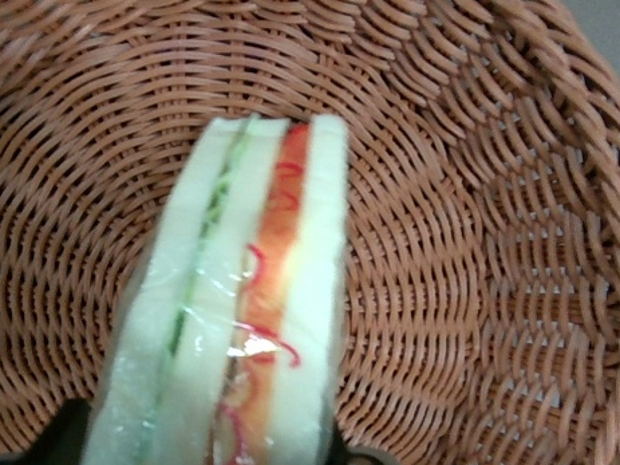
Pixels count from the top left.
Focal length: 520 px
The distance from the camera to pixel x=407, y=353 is 20 centimeters.
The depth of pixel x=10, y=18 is 16 centimeters.
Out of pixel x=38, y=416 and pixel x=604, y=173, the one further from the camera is pixel x=38, y=416.
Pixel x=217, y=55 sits 19 centimeters from the camera.
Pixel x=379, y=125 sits 20 centimeters from the camera.
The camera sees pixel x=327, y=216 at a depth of 15 centimeters.
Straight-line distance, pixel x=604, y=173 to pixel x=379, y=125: 7 centimeters.
